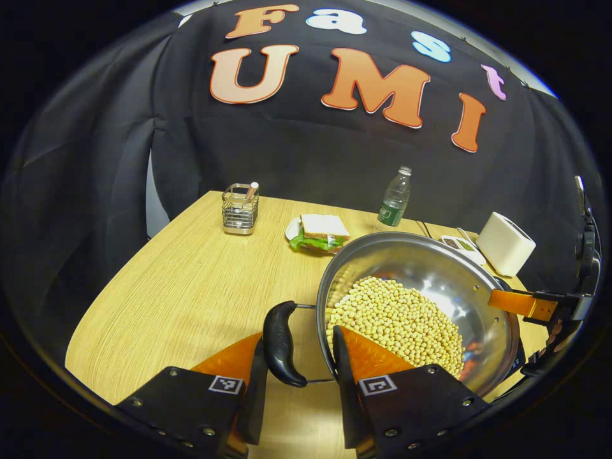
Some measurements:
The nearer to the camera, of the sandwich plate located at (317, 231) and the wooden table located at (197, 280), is the wooden table.
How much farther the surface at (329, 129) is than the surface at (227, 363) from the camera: 53 cm.
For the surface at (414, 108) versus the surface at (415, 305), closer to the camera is the surface at (415, 305).
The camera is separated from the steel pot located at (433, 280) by 26 cm.
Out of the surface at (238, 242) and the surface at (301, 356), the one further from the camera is the surface at (238, 242).
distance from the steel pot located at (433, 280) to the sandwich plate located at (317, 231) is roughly 26 cm
